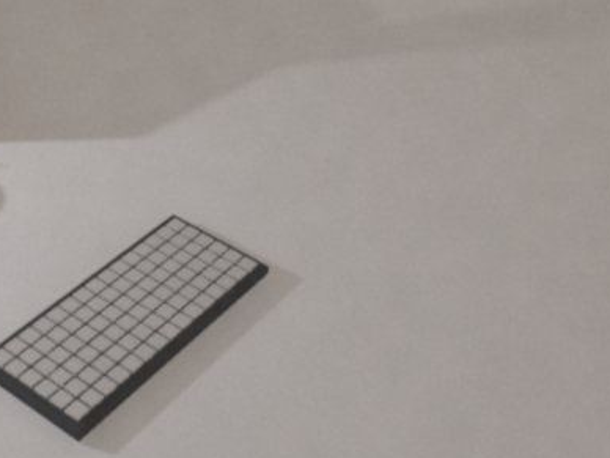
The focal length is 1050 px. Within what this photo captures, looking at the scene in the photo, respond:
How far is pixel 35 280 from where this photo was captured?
1.065 m

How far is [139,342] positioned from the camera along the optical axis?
0.999 metres

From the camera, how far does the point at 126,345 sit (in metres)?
0.993

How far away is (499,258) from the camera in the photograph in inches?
47.66

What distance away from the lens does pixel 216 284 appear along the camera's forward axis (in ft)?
3.552

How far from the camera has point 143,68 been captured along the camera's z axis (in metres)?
1.420
